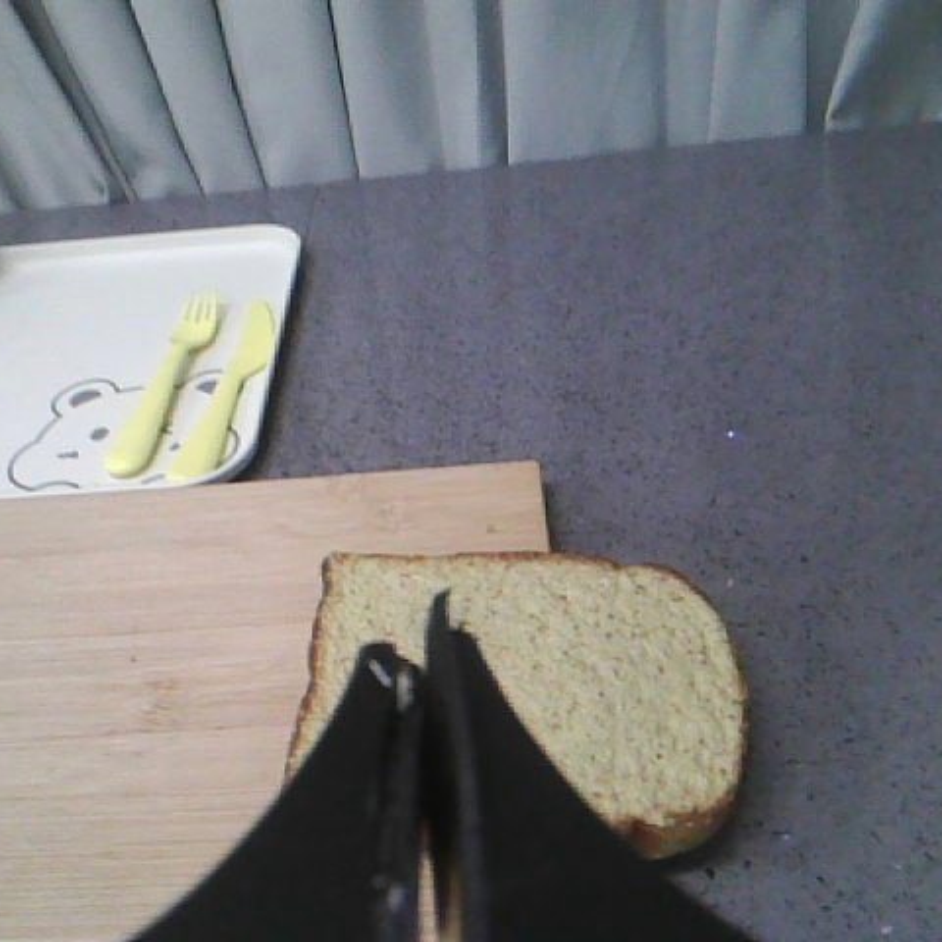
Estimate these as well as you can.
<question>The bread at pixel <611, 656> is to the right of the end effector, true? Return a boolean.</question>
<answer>True</answer>
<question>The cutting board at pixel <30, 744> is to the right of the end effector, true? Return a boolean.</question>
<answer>False</answer>
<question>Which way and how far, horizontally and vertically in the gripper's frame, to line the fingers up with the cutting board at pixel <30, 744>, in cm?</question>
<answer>13 cm left; 14 cm down</answer>
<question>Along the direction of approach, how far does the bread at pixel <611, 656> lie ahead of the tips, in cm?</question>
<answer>18 cm</answer>
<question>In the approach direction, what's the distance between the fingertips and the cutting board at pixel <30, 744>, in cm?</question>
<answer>18 cm</answer>
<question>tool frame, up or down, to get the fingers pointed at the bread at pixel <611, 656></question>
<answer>Down</answer>
